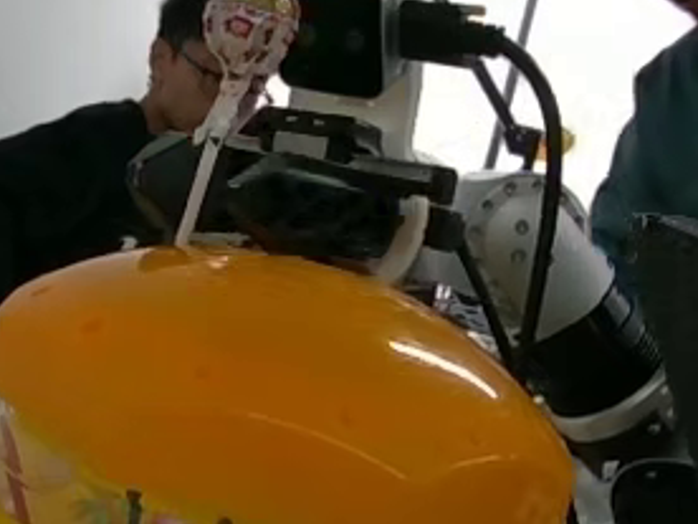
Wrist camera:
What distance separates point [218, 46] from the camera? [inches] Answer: 11.0in.
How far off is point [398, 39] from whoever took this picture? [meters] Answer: 0.331m.
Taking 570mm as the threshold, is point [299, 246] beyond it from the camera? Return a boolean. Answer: False
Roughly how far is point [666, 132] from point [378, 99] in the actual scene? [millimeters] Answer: 735mm.
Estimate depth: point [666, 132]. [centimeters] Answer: 100.4cm.
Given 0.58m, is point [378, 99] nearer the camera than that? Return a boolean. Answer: True
